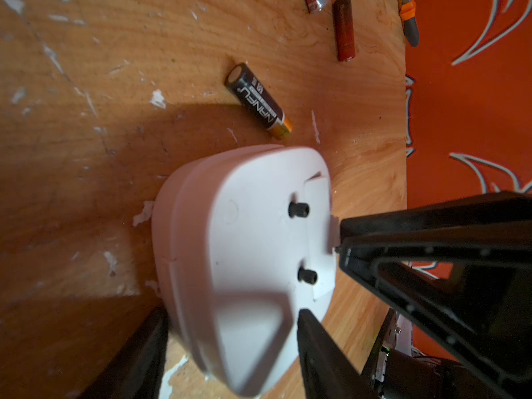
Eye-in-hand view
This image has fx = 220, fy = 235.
Which way along the image's horizontal axis does the black-and-gold AA battery at [243, 84] need to go to meet the red battery at [343, 21]? Reply with left or right. Format: JSON -> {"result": "right"}
i need to know: does the red battery at [343, 21] go farther from the camera or closer to the camera when it's moved to the black-and-gold AA battery at [243, 84]? Format: JSON -> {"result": "closer"}
The black-and-gold AA battery at [243, 84] stays where it is. Does the red battery at [343, 21] need to move up or down in the image to get there? Format: JSON -> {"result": "down"}
